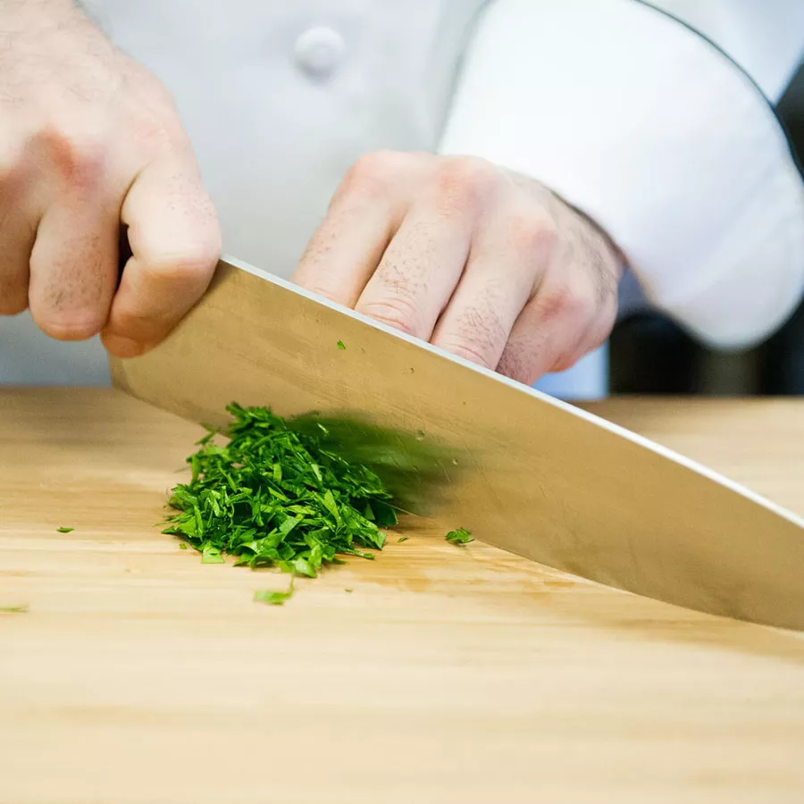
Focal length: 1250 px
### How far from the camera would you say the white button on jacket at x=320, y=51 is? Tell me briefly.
It's 37.2 cm away.

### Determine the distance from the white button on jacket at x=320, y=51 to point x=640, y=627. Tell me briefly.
I'd say 21.8 cm.

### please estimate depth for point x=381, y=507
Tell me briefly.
26.4 cm or so.

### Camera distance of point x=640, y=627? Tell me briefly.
Depth: 22.5 cm.

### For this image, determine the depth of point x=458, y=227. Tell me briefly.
I'd estimate 28.8 cm.

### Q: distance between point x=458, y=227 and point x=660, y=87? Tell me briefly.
I'd say 11.8 cm.

